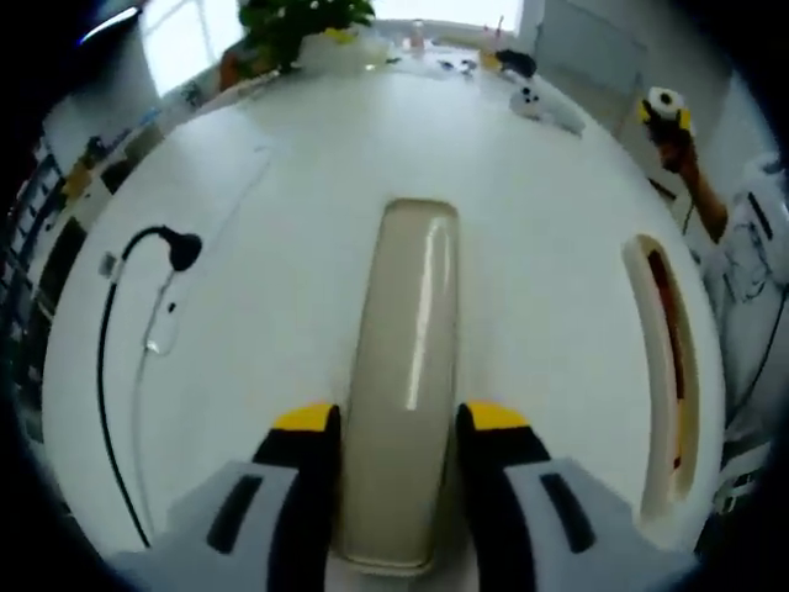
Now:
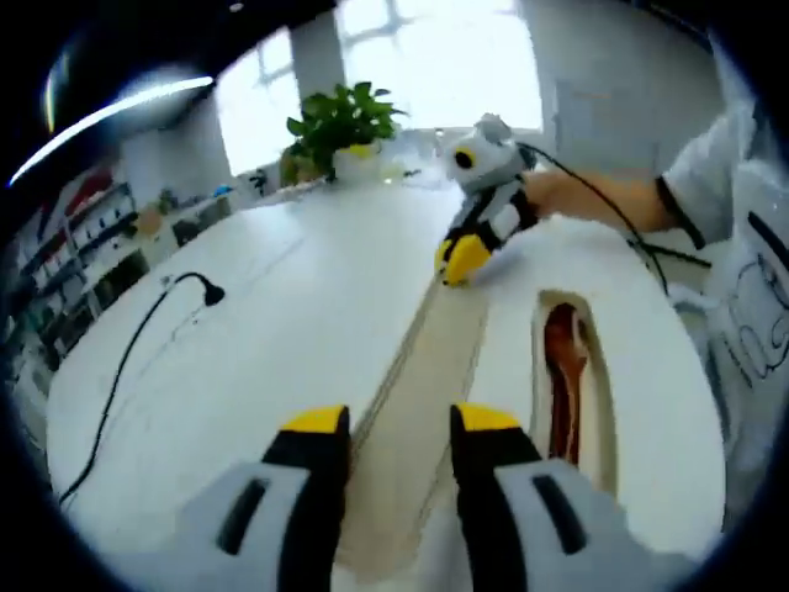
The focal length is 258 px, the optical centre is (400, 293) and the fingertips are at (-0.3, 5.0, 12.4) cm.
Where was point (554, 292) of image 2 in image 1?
[645, 238]
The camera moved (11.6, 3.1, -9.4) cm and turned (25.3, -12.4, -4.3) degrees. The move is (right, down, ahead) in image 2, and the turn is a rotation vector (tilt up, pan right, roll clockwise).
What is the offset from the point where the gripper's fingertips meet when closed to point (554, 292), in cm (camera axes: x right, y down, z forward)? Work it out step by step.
Match in image 1: (645, 238)
Lens distortion: too large to triangulate
Depth ≈ 19.4 cm
Right of the camera ≈ 13.2 cm
Down from the camera ≈ 0.0 cm
From the fingertips = (right, down, depth) - fingertips = (13.2, 0.0, 19.4) - (-0.3, 5.0, 12.4) = (13.5, -5.0, 7.0) cm
Would the fingertips close on that exact spot? no
